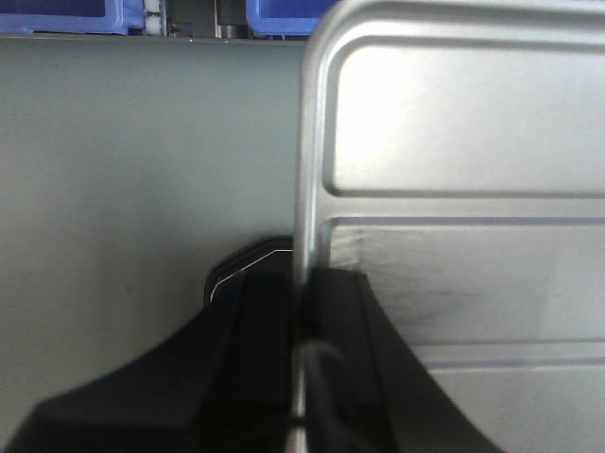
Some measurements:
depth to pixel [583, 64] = 119 mm
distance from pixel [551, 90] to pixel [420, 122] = 35 mm
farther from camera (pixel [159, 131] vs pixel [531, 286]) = pixel [159, 131]
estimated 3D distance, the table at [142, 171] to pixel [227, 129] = 186 mm
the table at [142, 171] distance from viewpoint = 919 mm
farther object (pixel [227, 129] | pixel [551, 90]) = pixel [227, 129]
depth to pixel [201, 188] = 931 mm
